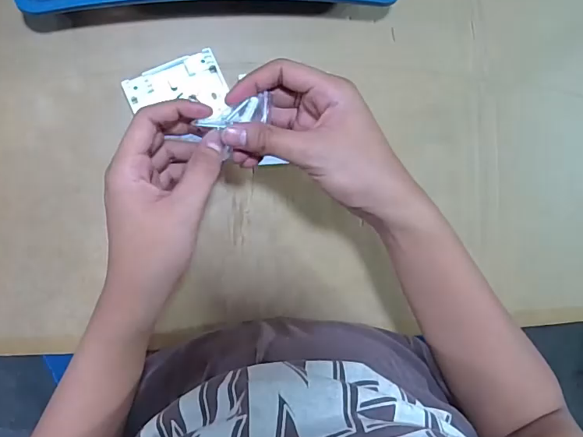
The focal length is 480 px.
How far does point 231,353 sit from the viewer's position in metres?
0.365

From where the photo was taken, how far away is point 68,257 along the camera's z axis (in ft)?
1.382

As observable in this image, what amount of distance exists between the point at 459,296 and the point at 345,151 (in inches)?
5.42

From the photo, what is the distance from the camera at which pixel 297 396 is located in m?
0.304

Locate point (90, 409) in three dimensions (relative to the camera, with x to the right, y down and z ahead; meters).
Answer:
(-0.145, 0.139, 0.310)

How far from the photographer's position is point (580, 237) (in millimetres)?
544

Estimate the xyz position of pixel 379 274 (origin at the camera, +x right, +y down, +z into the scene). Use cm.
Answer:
(8.9, 5.4, 47.8)

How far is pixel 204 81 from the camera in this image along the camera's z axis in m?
0.426

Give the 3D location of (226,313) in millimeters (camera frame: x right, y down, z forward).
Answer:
(-62, 91, 452)

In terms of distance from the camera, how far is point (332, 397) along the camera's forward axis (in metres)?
0.302

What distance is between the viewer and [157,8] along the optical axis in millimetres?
416

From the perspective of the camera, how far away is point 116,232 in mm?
314

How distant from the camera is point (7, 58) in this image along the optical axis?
0.394 meters
